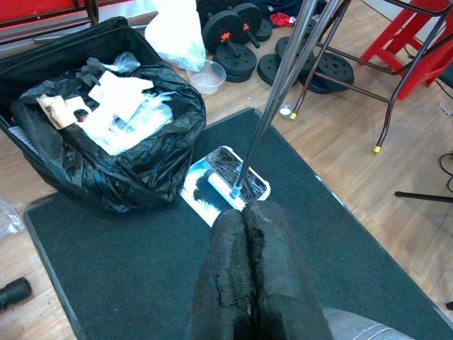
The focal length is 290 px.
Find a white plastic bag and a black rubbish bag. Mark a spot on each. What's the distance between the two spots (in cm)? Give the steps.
White plastic bag: at (173, 32), depth ~ 117.3 cm
Black rubbish bag: at (145, 176), depth ~ 84.5 cm
Difference across the image ~ 58.6 cm
Depth difference = 117.3 - 84.5 = 32.8 cm
Total distance = sqrt(difference across the image**2 + depth difference**2) = sqrt(58.6**2 + 32.8**2) = 67.2 cm
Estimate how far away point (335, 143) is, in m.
1.284
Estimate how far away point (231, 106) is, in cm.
122.9
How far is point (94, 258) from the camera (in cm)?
80.0
